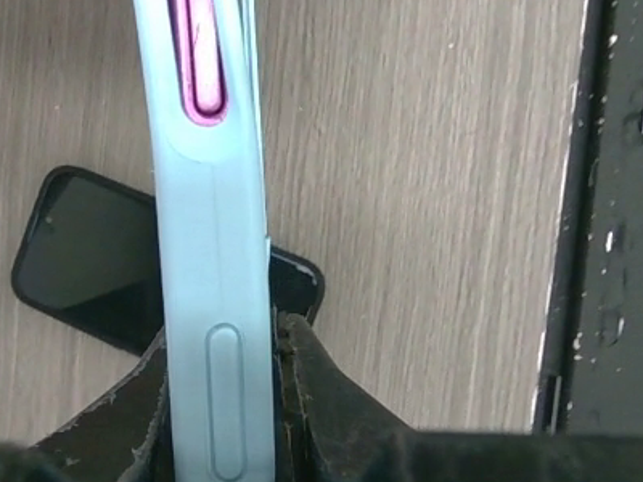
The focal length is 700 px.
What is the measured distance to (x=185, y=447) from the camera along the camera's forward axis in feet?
0.249

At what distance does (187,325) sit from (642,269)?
29.5 centimetres

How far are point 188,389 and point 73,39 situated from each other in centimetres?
31.7

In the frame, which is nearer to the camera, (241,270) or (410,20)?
(241,270)

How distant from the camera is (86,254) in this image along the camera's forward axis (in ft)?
1.104

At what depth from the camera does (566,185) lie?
33.1cm

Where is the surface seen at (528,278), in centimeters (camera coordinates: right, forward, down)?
(9.4, 33.0, 1.7)

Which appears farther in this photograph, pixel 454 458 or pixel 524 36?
pixel 524 36

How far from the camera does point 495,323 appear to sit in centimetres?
33.1

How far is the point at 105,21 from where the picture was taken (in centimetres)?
34.5

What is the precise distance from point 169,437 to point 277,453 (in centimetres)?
1.3

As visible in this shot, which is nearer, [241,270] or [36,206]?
[241,270]

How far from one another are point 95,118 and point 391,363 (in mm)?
192

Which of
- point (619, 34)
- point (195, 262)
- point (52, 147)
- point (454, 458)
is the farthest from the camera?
point (52, 147)

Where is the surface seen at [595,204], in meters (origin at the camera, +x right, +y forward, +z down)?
(0.123, 0.328, -0.016)

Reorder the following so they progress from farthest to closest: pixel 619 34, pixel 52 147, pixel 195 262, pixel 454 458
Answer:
pixel 52 147 > pixel 619 34 > pixel 195 262 > pixel 454 458

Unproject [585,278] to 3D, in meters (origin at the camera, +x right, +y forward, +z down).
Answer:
(0.119, 0.328, 0.017)

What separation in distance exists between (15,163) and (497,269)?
248mm

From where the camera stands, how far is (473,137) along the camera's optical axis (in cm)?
33.1

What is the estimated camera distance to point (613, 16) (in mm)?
326

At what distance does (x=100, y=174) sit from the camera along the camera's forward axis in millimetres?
345

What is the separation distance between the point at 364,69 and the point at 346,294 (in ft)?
0.354

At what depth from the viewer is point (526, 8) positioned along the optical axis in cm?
32.8
